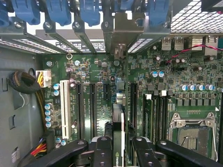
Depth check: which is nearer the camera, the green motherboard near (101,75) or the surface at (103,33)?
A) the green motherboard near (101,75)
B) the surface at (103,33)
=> B
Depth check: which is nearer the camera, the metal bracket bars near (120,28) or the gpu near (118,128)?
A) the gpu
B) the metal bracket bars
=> B
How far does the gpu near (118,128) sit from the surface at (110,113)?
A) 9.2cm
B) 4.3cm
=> A
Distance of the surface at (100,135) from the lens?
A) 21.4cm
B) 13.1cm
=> A
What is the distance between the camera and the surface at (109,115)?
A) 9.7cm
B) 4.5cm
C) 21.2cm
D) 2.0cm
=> C
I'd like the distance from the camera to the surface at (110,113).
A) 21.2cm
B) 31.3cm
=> A
